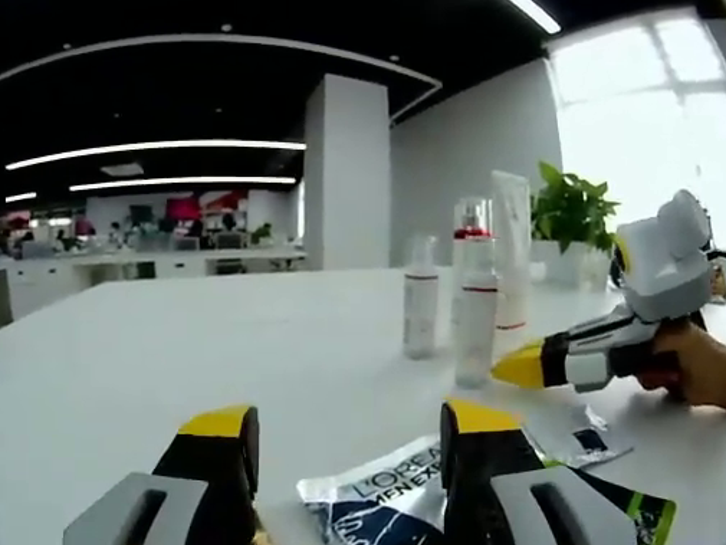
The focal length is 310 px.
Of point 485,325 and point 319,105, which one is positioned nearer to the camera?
point 485,325

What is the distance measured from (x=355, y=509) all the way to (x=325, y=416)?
0.293 feet

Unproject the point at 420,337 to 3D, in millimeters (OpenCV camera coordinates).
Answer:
(57, 63, 291)

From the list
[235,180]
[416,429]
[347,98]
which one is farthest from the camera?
[235,180]

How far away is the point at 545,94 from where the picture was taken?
1.865 m

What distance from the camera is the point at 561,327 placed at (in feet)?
1.239

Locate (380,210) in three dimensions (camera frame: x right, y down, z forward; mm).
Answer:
(167, -584, 2852)

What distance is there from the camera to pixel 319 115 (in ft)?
8.800

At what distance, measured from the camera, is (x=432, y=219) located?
3.244 meters

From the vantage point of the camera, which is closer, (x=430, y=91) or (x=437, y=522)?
(x=437, y=522)

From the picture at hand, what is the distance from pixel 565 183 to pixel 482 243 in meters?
0.768

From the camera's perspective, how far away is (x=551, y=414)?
0.171 meters

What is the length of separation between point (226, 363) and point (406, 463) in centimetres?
20.2

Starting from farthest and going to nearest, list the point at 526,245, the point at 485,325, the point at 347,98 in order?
the point at 347,98 > the point at 526,245 > the point at 485,325

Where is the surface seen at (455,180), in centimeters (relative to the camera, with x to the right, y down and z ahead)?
(94.7, -92.9, 291.5)

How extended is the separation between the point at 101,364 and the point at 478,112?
319.5 cm

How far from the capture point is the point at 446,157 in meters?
2.999

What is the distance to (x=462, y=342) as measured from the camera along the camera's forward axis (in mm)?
238

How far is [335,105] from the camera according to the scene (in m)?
2.592

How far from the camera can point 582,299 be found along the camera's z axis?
55.6cm

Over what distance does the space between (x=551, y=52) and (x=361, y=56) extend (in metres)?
1.755

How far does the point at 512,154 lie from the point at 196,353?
2.710 meters

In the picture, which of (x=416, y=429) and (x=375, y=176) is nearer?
(x=416, y=429)
